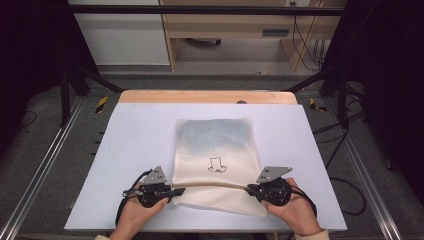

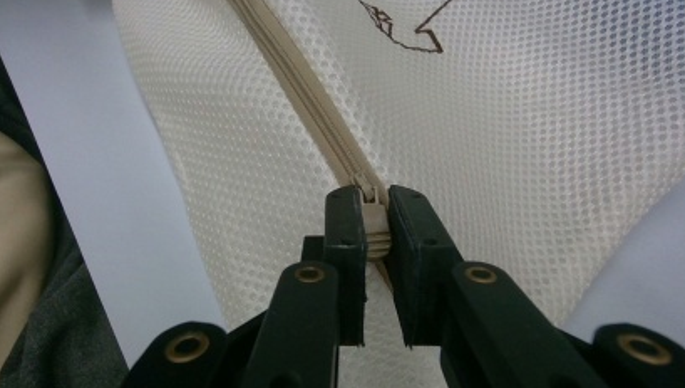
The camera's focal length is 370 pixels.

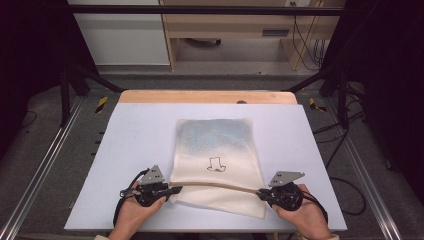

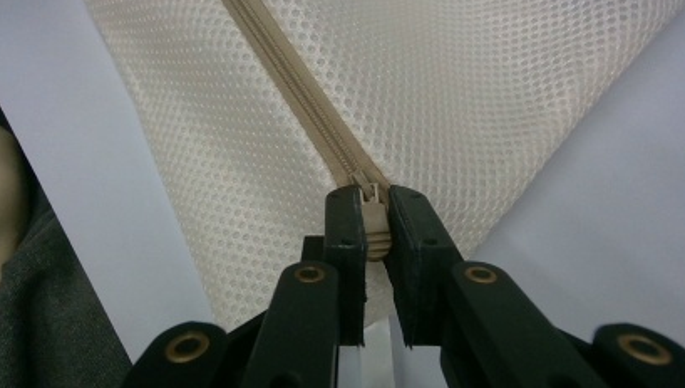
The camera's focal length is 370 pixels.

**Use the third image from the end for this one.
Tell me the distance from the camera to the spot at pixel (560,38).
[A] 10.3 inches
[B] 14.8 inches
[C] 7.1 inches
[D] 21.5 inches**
[C]

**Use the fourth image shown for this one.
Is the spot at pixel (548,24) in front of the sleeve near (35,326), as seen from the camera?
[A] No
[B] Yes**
[B]

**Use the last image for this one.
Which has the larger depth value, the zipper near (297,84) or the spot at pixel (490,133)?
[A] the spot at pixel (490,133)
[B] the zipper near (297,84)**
[A]

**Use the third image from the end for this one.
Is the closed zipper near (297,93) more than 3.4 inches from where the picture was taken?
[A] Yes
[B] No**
[A]

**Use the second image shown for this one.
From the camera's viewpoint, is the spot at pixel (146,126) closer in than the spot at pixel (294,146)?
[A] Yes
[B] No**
[B]

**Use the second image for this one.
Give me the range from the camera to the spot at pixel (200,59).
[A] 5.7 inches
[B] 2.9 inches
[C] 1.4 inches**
[A]

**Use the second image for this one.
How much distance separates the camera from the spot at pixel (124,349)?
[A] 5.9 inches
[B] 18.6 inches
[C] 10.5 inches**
[A]

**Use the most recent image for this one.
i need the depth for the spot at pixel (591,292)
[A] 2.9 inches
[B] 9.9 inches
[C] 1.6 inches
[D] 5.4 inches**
[D]

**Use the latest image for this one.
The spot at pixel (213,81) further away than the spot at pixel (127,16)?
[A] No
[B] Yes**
[A]

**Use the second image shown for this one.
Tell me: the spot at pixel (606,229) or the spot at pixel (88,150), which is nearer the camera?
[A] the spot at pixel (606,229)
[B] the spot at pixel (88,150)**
[A]

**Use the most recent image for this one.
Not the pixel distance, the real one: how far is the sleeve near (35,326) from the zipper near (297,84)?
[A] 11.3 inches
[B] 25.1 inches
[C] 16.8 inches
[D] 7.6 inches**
[D]

